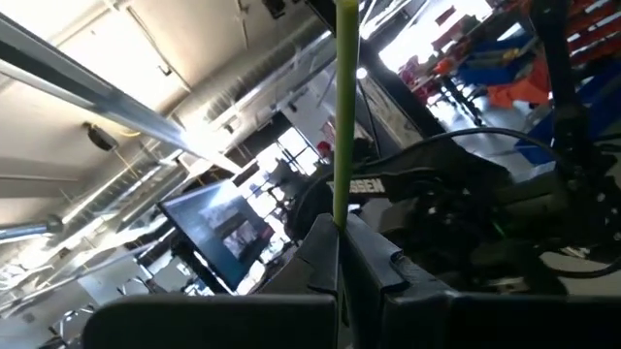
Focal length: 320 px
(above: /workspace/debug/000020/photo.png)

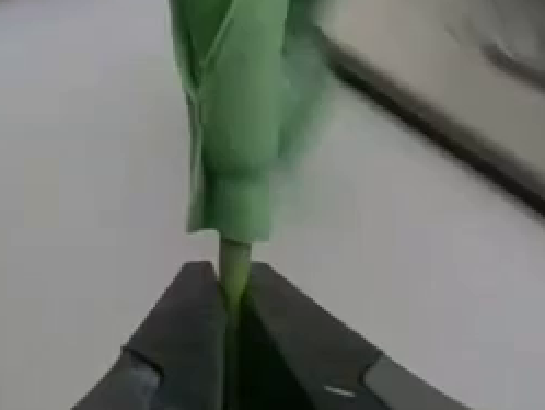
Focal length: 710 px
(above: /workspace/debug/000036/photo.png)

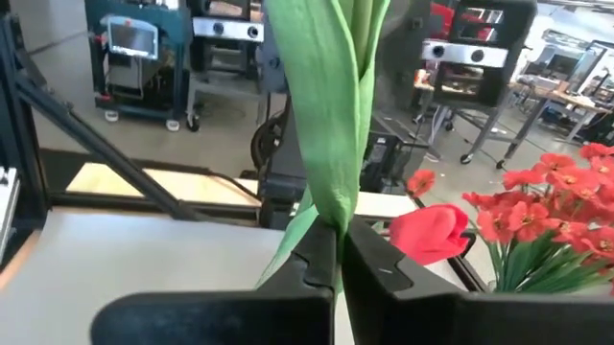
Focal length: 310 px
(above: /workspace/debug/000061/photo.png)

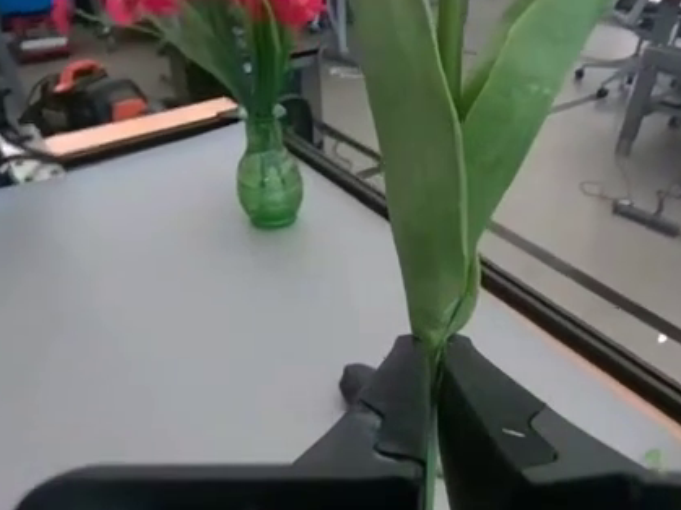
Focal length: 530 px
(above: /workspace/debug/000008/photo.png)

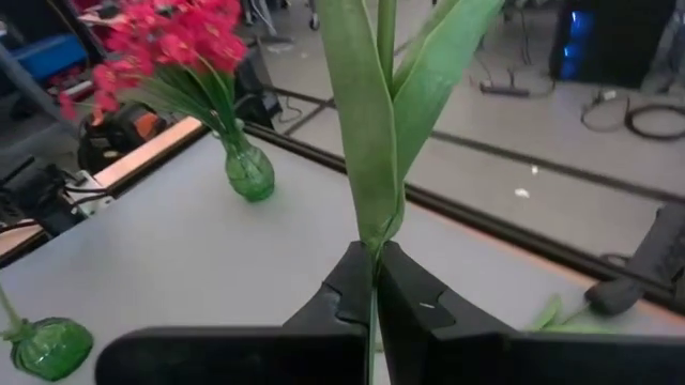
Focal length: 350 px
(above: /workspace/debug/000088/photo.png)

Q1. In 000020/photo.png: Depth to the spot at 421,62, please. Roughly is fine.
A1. 3.9 meters

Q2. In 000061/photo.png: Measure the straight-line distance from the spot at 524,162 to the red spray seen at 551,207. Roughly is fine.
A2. 4.1 meters

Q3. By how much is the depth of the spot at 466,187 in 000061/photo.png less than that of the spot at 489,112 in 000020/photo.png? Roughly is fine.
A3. 0.6 meters

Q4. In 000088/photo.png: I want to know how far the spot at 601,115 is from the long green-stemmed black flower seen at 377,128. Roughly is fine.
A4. 2.2 meters

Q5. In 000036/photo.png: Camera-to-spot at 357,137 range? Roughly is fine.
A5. 0.5 meters

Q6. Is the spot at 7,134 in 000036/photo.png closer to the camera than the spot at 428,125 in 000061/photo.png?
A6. yes

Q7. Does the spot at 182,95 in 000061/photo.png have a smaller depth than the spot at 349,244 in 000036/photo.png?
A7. no

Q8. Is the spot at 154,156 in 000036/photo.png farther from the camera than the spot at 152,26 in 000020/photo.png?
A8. no

